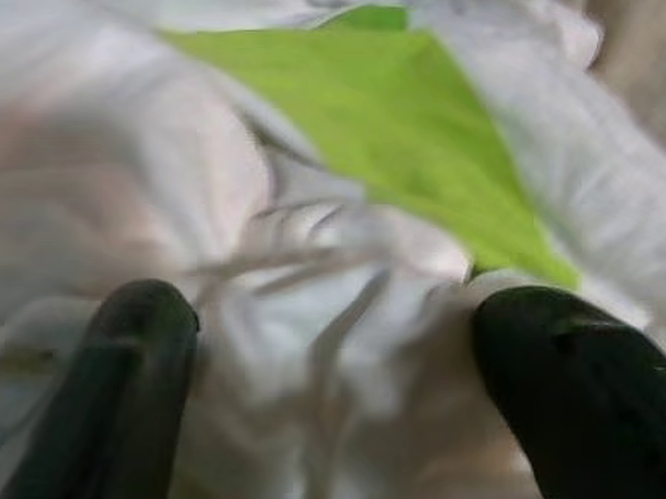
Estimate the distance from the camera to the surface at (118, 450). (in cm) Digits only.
6.3

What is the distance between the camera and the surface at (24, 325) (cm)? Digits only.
10.3

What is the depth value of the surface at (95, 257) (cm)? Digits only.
11.1

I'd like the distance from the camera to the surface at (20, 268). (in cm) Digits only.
10.9

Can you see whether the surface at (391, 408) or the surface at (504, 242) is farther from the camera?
surface at (504, 242)

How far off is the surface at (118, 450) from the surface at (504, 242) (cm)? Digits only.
10.5

